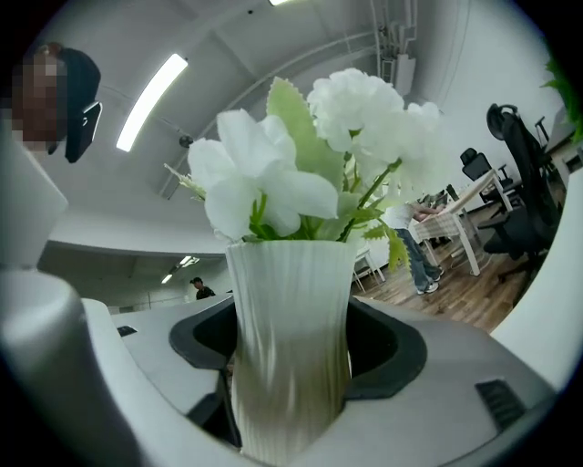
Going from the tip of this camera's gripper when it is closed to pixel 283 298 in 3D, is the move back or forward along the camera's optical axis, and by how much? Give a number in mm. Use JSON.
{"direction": "back", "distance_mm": 43}

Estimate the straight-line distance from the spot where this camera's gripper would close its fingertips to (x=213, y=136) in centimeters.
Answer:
290.0

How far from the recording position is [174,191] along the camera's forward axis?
7.862ft

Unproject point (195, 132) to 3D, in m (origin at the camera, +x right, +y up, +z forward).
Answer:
(-1.666, 1.671, 1.797)

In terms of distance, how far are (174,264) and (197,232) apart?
303.7cm

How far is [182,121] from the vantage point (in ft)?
4.961

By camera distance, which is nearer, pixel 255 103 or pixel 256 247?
pixel 256 247

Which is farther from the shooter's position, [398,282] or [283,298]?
[398,282]

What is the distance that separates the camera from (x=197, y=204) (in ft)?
10.687

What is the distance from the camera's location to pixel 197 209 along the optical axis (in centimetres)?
319.5

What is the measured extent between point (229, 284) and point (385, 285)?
16.210 feet

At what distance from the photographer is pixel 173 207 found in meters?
2.543

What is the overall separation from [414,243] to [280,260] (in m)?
2.004

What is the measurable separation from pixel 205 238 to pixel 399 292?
4.090 meters

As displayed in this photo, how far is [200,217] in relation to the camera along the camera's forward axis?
3206mm

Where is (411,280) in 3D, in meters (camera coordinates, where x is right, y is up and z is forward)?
(1.977, -0.844, 1.791)

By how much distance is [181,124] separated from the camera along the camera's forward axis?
154.1 centimetres

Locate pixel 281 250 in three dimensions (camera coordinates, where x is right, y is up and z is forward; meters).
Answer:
(-0.005, -0.009, 0.062)

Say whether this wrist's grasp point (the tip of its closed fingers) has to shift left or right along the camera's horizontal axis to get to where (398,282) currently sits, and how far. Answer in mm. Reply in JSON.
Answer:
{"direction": "right", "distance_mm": 1928}

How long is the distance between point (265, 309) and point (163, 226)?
3318 mm

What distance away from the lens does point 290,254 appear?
0.204 feet

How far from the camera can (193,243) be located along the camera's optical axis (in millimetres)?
2691

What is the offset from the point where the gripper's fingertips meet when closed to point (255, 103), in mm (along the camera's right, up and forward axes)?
(-591, 2116, 1646)

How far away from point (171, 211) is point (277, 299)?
3606 millimetres
